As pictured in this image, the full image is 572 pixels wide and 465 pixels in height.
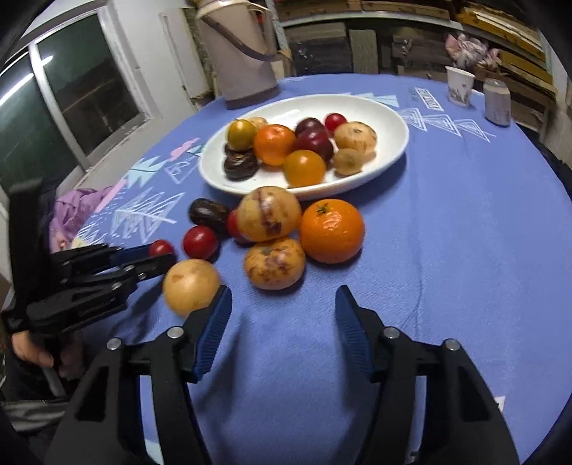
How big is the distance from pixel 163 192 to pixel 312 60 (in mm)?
1379

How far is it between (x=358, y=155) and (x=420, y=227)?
3.40 inches

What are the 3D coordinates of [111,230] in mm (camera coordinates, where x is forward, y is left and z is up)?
(273, 273, 8)

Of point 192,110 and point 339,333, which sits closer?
point 339,333

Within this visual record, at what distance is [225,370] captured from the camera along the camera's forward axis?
0.396ft

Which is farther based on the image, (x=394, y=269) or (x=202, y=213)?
(x=202, y=213)

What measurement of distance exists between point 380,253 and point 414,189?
0.086 metres

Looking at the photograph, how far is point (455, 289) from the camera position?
0.374 ft

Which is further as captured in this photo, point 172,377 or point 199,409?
point 199,409

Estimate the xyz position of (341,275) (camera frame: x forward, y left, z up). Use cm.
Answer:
(14.8, -4.1, -2.8)

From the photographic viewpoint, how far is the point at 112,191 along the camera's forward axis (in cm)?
36.7

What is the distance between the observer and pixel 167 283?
0.449 feet

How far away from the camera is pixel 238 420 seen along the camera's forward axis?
96mm

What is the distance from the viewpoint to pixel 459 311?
0.340 feet

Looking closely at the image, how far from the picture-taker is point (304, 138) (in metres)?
0.202

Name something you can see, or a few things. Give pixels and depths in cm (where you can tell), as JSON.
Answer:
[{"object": "orange", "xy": [331, 231], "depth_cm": 13.3}, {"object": "white oval dish", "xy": [393, 143]}, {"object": "striped yellow fruit", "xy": [274, 263], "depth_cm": 13.2}]

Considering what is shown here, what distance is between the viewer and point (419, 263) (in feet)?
0.447

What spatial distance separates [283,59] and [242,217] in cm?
145.2
